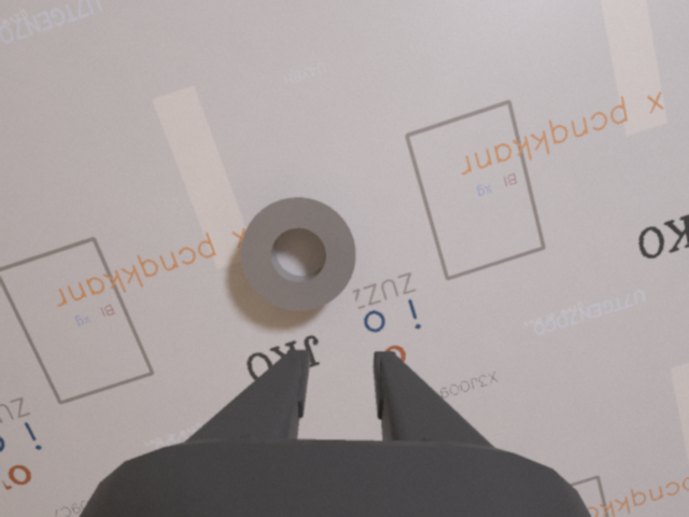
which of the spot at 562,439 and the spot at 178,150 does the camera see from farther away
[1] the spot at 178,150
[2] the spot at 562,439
2

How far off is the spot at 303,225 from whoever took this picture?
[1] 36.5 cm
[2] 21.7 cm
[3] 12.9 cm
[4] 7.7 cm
2

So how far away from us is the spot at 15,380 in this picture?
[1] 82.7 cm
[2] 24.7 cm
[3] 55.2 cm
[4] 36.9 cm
2

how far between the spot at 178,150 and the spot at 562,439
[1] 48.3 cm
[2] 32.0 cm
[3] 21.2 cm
2

